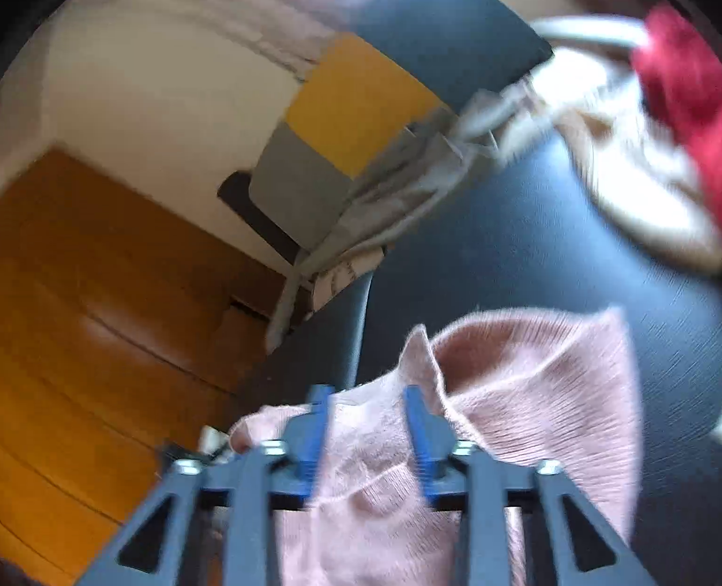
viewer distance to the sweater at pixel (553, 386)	10.7 centimeters
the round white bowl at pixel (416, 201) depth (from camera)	No round white bowl visible
